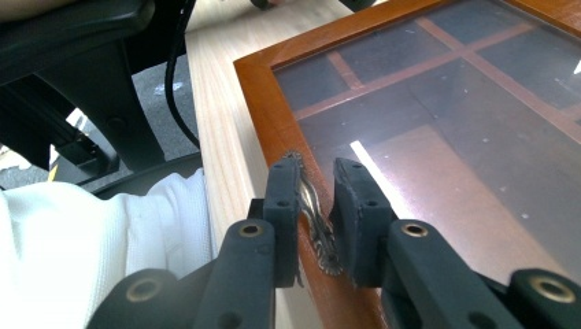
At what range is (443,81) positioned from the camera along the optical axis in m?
0.191

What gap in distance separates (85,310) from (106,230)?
0.072 m

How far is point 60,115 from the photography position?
4.136 feet

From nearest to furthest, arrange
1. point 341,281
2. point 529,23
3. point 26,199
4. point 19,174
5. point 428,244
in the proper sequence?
point 428,244, point 341,281, point 529,23, point 26,199, point 19,174

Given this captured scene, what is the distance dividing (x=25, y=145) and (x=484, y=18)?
148.0cm

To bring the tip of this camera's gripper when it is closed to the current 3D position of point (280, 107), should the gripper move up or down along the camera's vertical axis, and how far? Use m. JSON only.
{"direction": "up", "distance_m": 0.045}

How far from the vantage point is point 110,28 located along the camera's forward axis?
29.9 cm

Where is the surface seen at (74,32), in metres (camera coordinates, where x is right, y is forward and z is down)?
(-0.215, 0.295, -0.133)

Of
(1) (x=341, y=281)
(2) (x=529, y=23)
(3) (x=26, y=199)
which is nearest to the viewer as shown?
(1) (x=341, y=281)

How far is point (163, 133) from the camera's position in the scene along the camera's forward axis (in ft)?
4.671

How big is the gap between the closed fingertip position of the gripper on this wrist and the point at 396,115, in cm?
10.1

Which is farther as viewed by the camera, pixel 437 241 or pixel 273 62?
pixel 273 62

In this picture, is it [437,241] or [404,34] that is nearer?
[437,241]

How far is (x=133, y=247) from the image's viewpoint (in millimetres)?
278

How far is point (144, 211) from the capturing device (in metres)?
0.314

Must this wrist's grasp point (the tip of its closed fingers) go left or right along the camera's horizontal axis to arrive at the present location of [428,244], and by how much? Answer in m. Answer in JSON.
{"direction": "right", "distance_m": 0.022}

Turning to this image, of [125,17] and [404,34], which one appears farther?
[125,17]

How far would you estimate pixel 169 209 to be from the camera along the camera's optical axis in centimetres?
31.7

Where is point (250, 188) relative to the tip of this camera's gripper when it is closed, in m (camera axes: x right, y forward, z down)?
(-0.038, 0.108, 0.009)

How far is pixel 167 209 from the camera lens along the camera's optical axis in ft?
1.040

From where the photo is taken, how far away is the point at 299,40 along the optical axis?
228mm

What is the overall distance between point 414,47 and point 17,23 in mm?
388

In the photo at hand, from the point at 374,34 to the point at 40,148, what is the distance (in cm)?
146.3

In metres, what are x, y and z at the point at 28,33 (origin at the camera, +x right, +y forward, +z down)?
(-0.263, 0.298, -0.133)

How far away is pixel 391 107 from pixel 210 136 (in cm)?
15.6

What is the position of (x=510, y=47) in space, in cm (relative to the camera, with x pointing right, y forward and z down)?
(14.6, 19.4, -7.8)

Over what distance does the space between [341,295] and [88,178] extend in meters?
1.571
